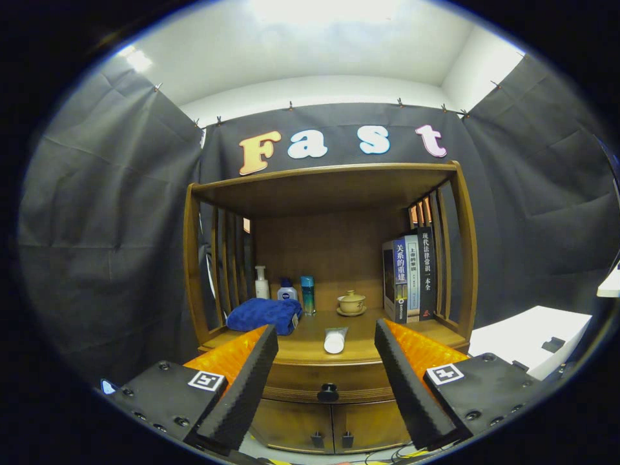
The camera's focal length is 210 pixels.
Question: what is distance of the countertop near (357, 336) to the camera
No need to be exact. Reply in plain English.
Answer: Maybe 0.4 metres.

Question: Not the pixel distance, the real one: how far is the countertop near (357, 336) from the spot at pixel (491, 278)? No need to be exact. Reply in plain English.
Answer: 1.2 metres or so.

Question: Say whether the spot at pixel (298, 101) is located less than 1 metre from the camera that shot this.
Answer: no

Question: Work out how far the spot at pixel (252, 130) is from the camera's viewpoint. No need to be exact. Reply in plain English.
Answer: 1.4 metres, roughly.

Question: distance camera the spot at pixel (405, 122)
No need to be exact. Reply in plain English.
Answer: I'd say 1.3 metres.

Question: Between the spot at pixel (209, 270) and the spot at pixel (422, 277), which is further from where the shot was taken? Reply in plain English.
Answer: It would be the spot at pixel (209, 270).

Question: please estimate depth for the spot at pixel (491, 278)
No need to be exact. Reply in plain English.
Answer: 0.9 metres from the camera.

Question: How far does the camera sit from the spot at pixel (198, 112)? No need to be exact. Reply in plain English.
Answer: 1.6 metres from the camera.

